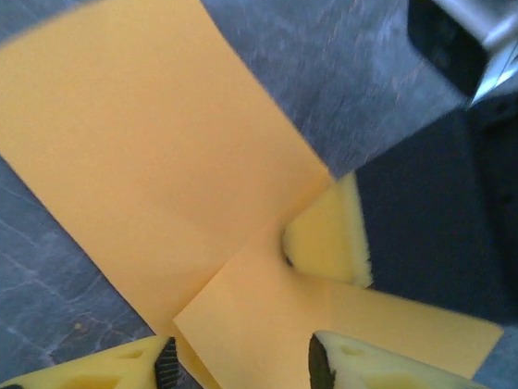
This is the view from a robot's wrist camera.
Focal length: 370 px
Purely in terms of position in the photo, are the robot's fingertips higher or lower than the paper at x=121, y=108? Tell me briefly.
The robot's fingertips are lower in the photo.

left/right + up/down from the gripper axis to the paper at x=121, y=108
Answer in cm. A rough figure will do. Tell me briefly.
Go 4 centimeters left and 5 centimeters up.

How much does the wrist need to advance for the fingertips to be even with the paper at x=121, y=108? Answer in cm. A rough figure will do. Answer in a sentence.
The axial distance from the jaws to the paper at x=121, y=108 is 6 centimeters.

